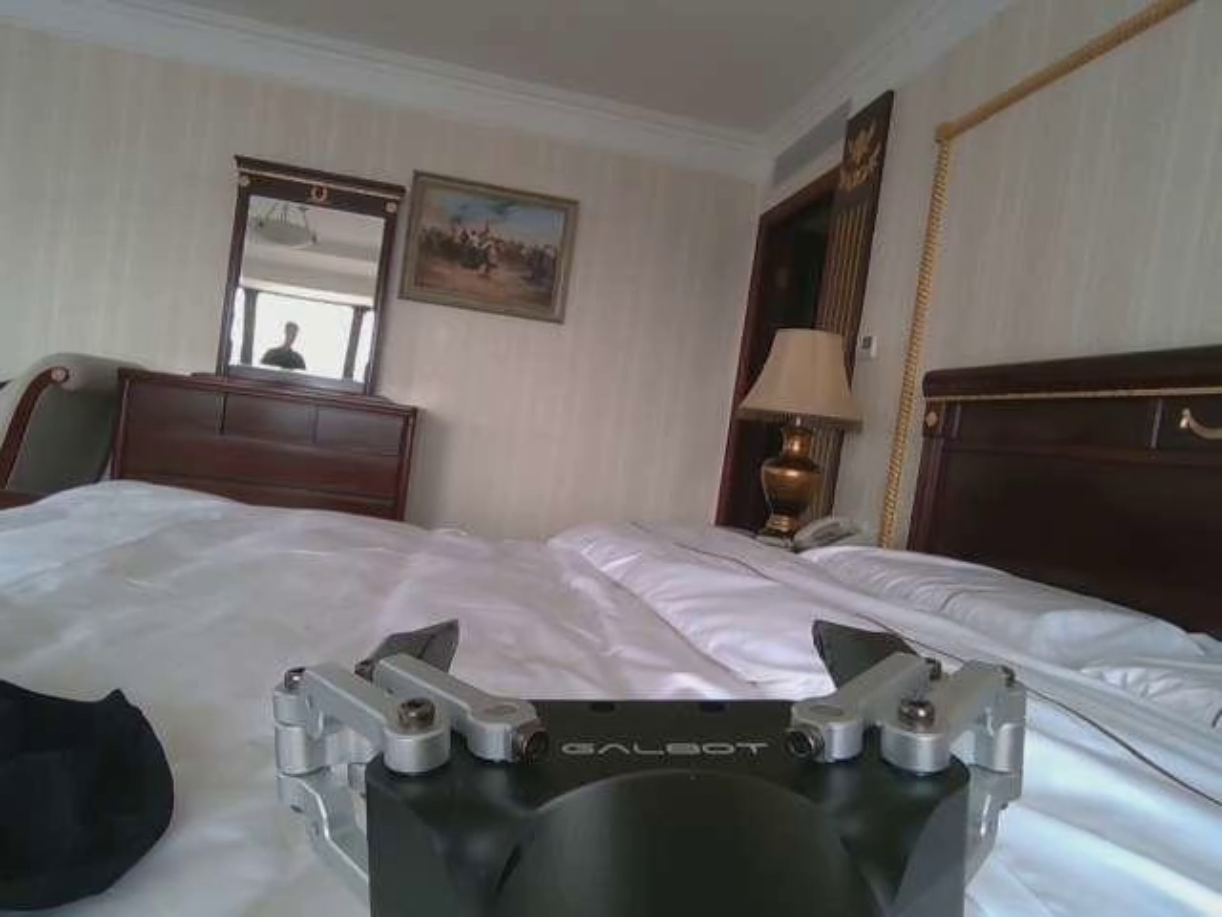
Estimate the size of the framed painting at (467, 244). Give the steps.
Actual size ≈ 79.4 cm
Edge pixels: (406, 234), (570, 261)
Size in the image = √((570 - 406)² + (261 - 234)²) = 166 px
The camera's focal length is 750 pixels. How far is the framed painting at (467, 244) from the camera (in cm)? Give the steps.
Distance from the camera = focal length × actual size / size in the image = 750 × 79.4 / 166 = 358.7 cm
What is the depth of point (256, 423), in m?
3.031
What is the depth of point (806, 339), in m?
2.540
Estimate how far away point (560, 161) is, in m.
3.670
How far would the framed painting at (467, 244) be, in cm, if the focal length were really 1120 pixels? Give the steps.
Distance from the camera = focal length × actual size / size in the image = 1120 × 79.4 / 166 = 535.7 cm
